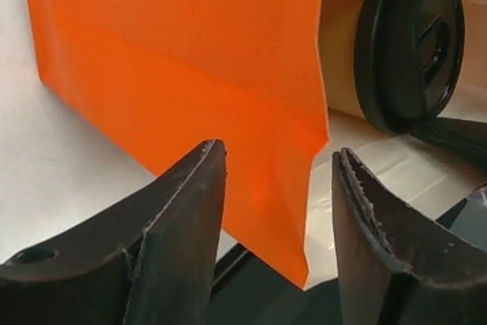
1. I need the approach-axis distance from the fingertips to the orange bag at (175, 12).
0.060 m
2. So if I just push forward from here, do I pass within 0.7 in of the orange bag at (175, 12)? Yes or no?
no
